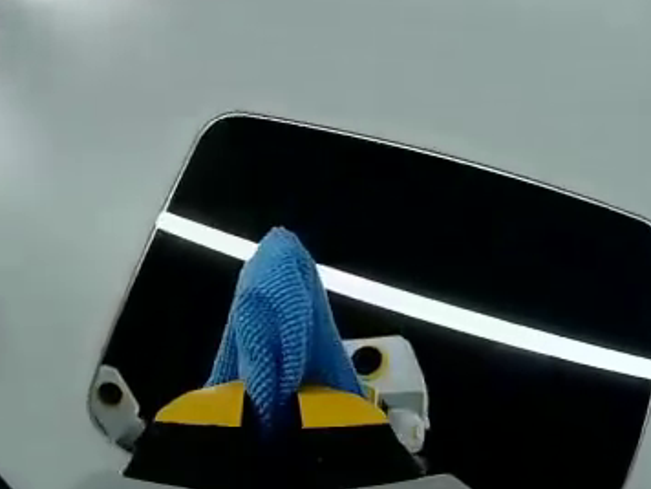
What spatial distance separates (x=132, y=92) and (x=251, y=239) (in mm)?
125

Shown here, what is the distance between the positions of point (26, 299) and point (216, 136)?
0.137 metres

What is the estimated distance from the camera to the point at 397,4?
0.191m

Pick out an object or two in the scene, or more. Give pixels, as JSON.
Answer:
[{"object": "mirror", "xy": [428, 260]}]

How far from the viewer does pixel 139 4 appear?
0.222 meters

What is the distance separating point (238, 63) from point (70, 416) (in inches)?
7.97

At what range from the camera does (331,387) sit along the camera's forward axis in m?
0.105

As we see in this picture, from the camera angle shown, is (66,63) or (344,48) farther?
(66,63)

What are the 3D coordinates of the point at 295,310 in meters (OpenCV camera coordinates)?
(-0.008, 0.018, 0.103)

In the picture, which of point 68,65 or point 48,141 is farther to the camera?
point 68,65

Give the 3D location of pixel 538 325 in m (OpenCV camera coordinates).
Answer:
(0.083, 0.032, 0.130)

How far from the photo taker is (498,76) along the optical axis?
0.169m

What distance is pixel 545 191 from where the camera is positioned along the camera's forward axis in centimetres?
14.6

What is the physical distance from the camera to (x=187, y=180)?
0.164 meters

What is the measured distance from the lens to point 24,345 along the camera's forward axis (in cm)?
15.1

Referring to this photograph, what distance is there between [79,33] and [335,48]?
8.30 inches

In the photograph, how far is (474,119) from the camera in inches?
6.40

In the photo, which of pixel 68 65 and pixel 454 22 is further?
pixel 68 65
